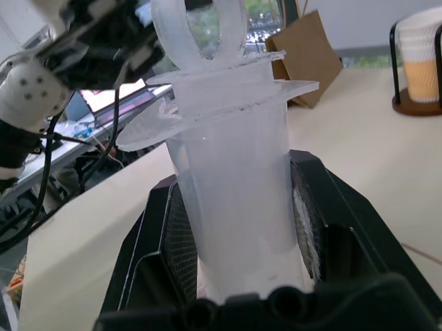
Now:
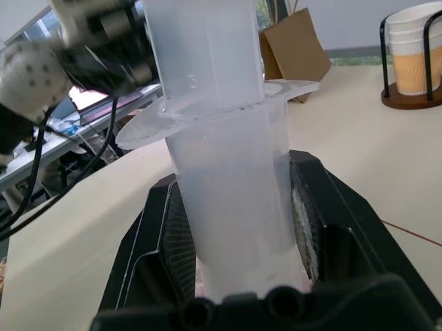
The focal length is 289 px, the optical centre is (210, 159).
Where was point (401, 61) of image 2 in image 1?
[412, 68]
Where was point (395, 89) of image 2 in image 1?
[407, 95]
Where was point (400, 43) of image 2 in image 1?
[411, 49]
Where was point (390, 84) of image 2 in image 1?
[401, 90]
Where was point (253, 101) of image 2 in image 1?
moved
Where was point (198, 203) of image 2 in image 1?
moved
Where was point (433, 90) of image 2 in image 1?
out of view
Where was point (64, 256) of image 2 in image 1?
[79, 261]
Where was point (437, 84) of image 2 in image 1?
out of view
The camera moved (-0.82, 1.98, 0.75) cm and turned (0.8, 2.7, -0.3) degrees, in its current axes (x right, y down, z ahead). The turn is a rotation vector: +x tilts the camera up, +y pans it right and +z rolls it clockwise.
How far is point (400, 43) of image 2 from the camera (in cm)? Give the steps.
Match in image 1: (411, 49)
Lens distortion: small
Without the rotation = (411, 49) rotated by (-0.8, -2.7, 0.3) degrees = (391, 58)
Shift in y = 58 − 43 = 15 px
Pixels from centre = 58 − 159 = -101 px
Depth = (focal length × move down − pixels from centre × move ahead) / shift = (289 × 1.98 − (-101) × 0.75) / 15 = (572.22 − (-75.75)) / 15 = 647.97 / 15 = 43.2 cm
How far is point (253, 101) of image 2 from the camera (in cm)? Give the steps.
Match in image 1: it moved, so can't triangulate
Estimated depth ≈ 7.3 cm
